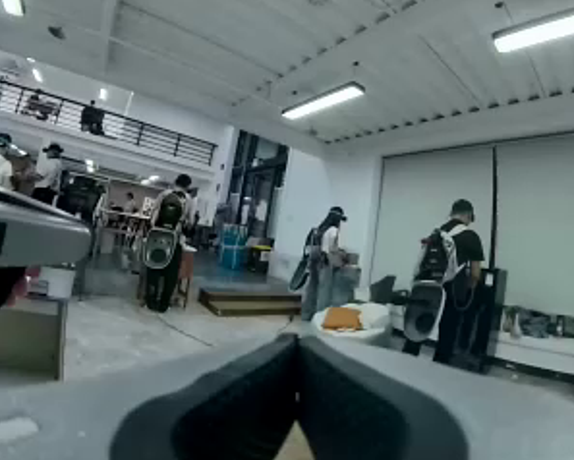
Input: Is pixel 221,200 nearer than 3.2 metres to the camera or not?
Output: No.
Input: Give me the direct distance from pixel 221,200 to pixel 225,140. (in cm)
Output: 152.0
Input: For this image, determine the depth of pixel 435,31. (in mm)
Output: 1995
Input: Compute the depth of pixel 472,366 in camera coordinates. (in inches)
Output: 96.9
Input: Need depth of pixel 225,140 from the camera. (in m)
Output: 6.975
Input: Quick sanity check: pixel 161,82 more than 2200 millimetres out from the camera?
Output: Yes.
